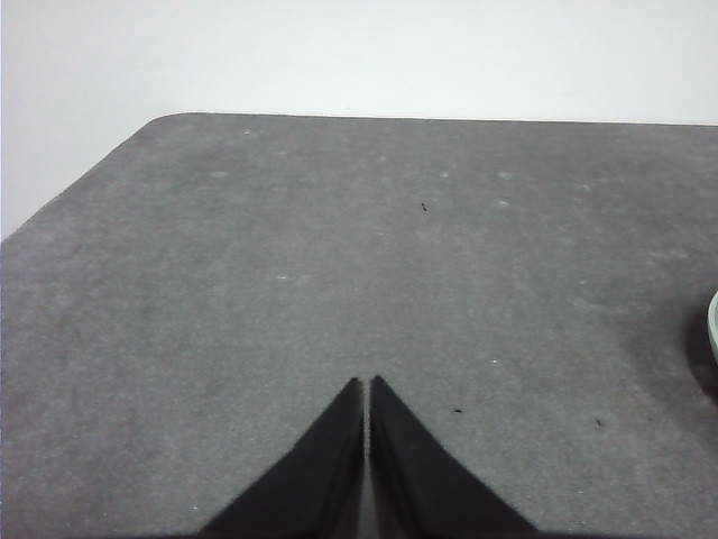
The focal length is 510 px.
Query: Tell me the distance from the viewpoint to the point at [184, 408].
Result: Approx. 26.6 cm
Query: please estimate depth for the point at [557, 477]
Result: Approx. 23.7 cm
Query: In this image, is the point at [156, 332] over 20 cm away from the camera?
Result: Yes
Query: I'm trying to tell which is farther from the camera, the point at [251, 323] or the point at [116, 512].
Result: The point at [251, 323]
